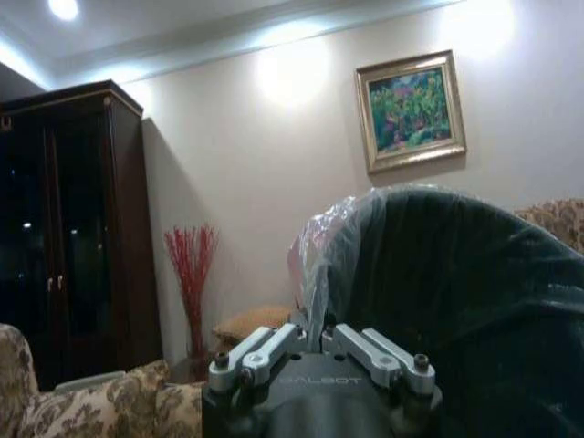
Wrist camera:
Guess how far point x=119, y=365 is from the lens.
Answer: From the viewpoint of this photo, point x=119, y=365 is 1.88 m away.
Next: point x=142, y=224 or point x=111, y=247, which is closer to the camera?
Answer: Between point x=111, y=247 and point x=142, y=224, the nearer to the camera turns out to be point x=111, y=247.
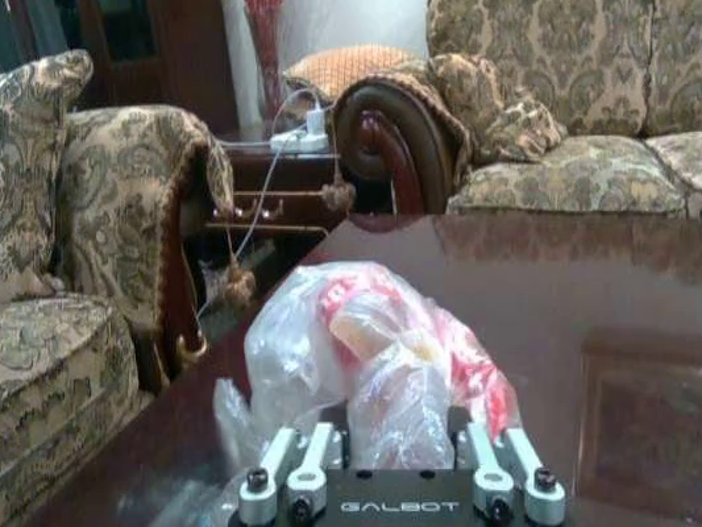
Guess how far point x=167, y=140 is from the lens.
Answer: From the viewpoint of this photo, point x=167, y=140 is 0.84 m away.
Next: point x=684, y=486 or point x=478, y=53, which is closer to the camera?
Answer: Between point x=478, y=53 and point x=684, y=486, the nearer to the camera turns out to be point x=684, y=486.
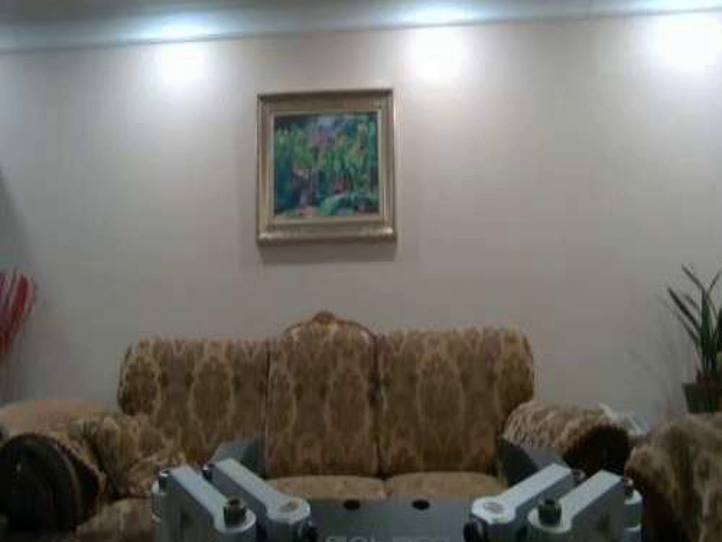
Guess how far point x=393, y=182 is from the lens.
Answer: From the viewpoint of this photo, point x=393, y=182 is 2.62 m away.
